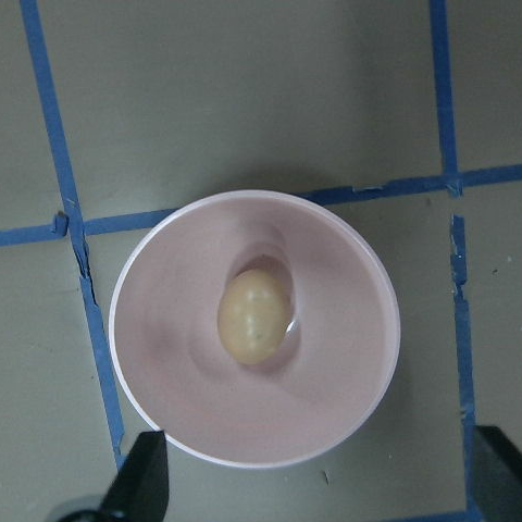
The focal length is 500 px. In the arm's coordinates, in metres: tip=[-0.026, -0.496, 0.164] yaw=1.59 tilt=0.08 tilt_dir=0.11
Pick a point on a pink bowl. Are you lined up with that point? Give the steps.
Pink bowl: pixel (276, 412)
Going straight down, the gripper lands at: (293, 306)
Offset right in the image ~ -0.012 m
Offset up in the image ~ -0.058 m
Image right, in the arm's axes = (cos(yaw), sin(yaw)) = (cos(1.59), sin(1.59)) = (-0.019, 1.000)
Image up, in the arm's axes = (-sin(yaw), cos(yaw)) = (-1.000, -0.019)
Move = offset right * image right + offset up * image up = -0.012 * (-0.019, 1.000) + (-0.058) * (-1.000, -0.019) = (0.058, -0.011) m
New position = tip + move = (-0.026, -0.496) + (0.058, -0.011) = (0.032, -0.507) m
Distance to move = sqrt(0.058**2 + (-0.011)**2) = 0.059 m
Lined up (within 0.02 m)? 0.059 >= 0.02, so no
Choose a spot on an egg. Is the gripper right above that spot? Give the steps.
Egg: pixel (255, 312)
Going straight down, the gripper lands at: (293, 306)
Offset right in the image ~ -0.024 m
Offset up in the image ~ 0.005 m
Image right, in the arm's axes = (cos(yaw), sin(yaw)) = (cos(1.59), sin(1.59)) = (-0.019, 1.000)
Image up, in the arm's axes = (-sin(yaw), cos(yaw)) = (-1.000, -0.019)
Move = offset right * image right + offset up * image up = -0.024 * (-0.019, 1.000) + 0.005 * (-1.000, -0.019) = (-0.005, -0.024) m
New position = tip + move = (-0.026, -0.496) + (-0.005, -0.024) = (-0.031, -0.520) m
Distance to move = sqrt((-0.005)**2 + (-0.024)**2) = 0.025 m
Lined up (within 0.02 m)? 0.025 >= 0.02, so no
